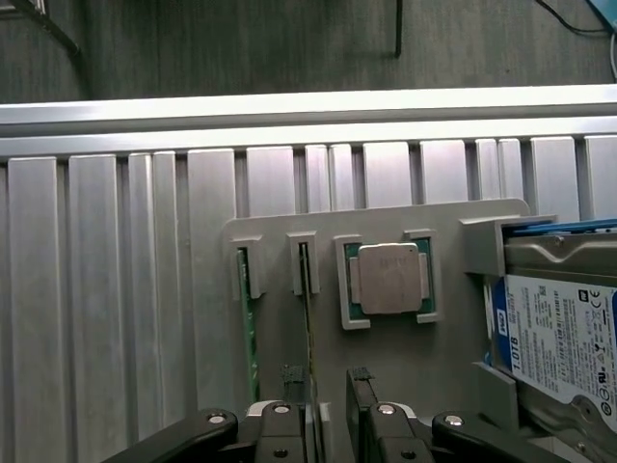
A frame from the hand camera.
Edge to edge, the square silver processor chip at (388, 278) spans 3.8 cm.
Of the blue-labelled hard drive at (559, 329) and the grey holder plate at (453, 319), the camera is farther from the grey holder plate.
